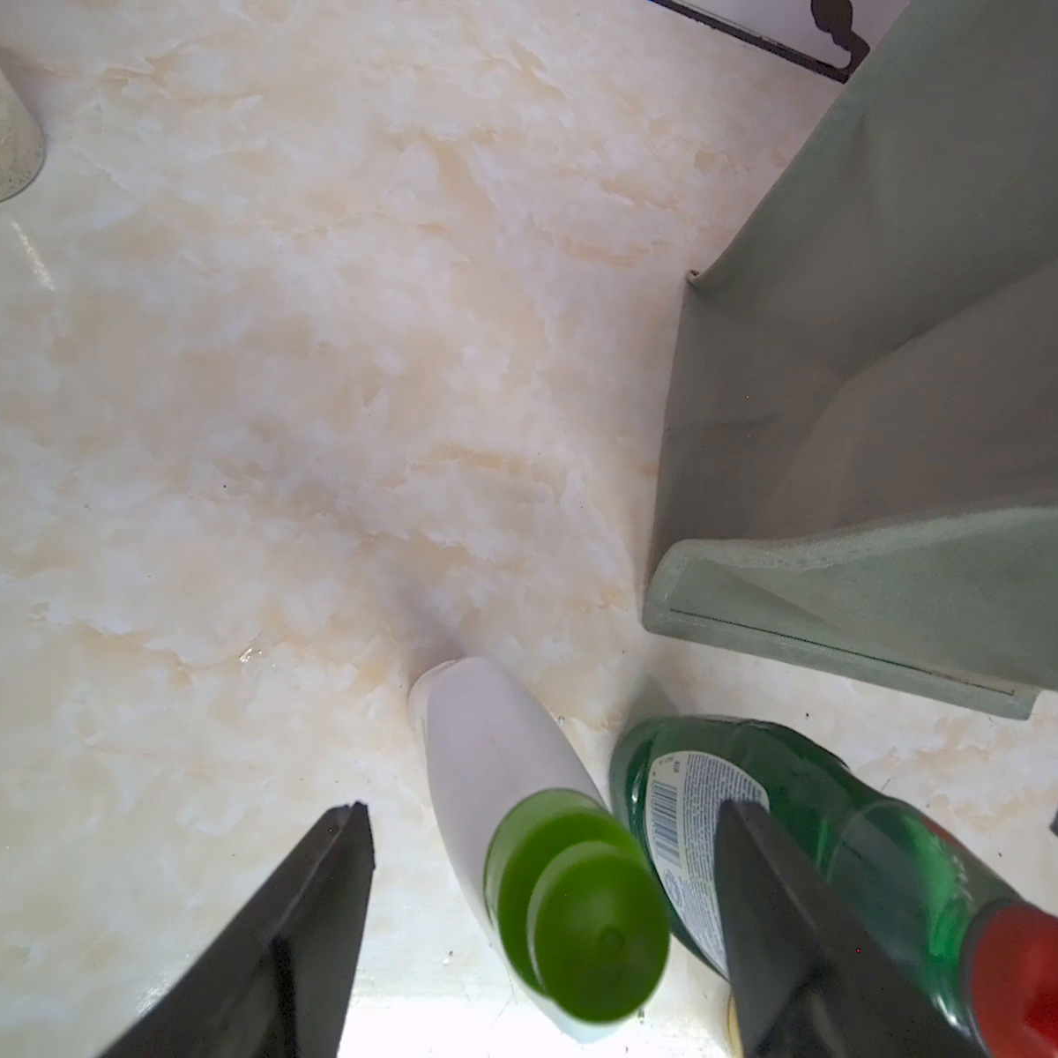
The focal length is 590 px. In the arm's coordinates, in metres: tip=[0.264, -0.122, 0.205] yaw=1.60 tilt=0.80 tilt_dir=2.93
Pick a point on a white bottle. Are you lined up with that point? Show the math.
White bottle: pixel (557, 875)
Going straight down, the gripper lands at: (530, 835)
Offset right in the picture ≈ 0.004 m
Offset up in the picture ≈ -0.005 m
Picture right, in the arm's axes = (cos(yaw), sin(yaw)) = (cos(1.60), sin(1.60)) = (-0.029, 1.000)
Picture up, in the arm's axes = (-sin(yaw), cos(yaw)) = (-1.000, -0.029)
Move = offset right × picture right + offset up × picture up = 0.004 × (-0.029, 1.000) + (-0.005) × (-1.000, -0.029) = (0.005, 0.004) m
Goal = tip + move = (0.264, -0.122) + (0.005, 0.004) = (0.269, -0.118) m
Length of the move = √(0.005² + 0.004²) = 0.006 m
Lined up (within 0.02 m)? 0.006 < 0.02, so yes
